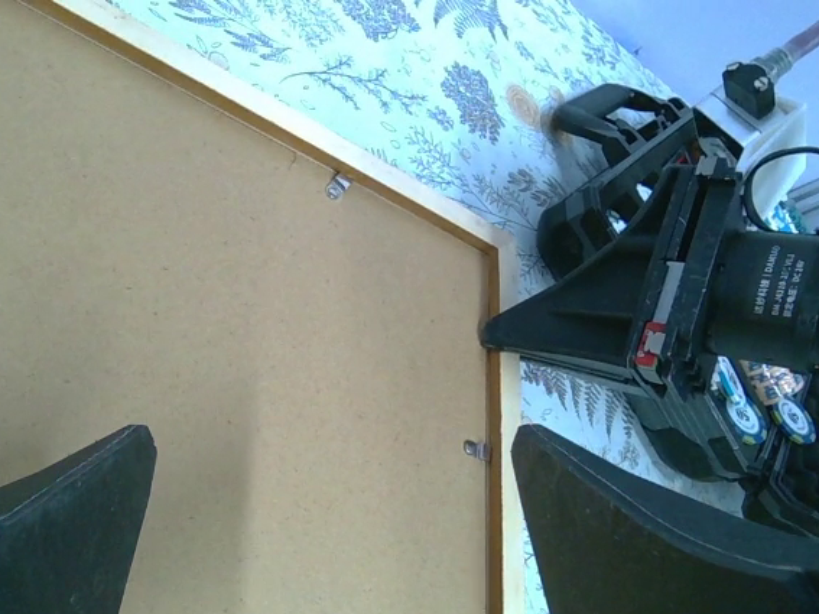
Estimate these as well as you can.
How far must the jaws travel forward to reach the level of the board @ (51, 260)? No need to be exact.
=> ~8 cm
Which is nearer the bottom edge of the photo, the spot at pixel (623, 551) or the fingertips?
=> the spot at pixel (623, 551)
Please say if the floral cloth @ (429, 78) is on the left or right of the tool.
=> right
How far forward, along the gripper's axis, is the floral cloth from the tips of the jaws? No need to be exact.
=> ~31 cm
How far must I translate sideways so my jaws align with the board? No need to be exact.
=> left 10 cm
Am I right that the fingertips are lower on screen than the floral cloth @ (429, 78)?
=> yes
